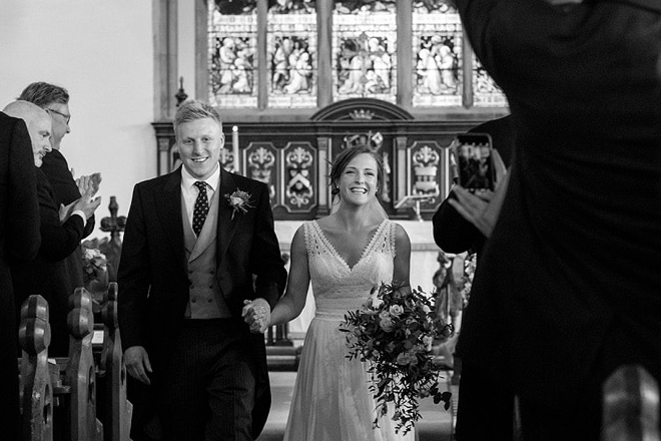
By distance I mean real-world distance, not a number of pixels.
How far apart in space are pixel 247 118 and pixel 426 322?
9.23 m

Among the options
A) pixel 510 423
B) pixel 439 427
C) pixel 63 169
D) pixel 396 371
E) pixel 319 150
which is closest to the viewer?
pixel 510 423

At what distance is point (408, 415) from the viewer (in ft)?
15.8

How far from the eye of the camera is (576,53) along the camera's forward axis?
2395 millimetres

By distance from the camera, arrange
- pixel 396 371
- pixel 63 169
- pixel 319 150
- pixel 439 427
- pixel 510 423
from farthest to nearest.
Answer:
pixel 319 150 → pixel 439 427 → pixel 63 169 → pixel 396 371 → pixel 510 423

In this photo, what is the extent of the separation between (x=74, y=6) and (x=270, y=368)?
195 inches

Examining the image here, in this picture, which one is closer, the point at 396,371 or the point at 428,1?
the point at 396,371

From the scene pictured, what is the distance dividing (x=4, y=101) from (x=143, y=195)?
30.7 ft

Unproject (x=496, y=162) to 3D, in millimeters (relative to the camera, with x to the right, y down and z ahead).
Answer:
(368, -128, 3015)

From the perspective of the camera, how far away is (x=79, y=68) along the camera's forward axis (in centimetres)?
1405

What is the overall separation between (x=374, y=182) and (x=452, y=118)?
28.3 ft

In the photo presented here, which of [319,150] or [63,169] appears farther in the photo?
[319,150]

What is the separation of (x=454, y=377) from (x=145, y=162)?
8975 mm

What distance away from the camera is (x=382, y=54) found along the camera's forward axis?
1426 cm

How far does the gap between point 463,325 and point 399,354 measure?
2.09 metres

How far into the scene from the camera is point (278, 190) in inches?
534

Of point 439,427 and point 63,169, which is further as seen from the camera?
point 439,427

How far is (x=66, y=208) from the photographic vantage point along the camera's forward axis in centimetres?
568

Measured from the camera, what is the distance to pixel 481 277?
259 cm

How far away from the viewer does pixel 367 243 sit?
17.3 ft

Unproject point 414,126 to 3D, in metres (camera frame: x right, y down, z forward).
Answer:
(0.83, -0.93, 13.56)

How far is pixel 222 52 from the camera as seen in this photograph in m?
14.3

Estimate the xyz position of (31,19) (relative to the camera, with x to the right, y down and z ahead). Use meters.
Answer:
(-3.07, -2.06, 14.07)
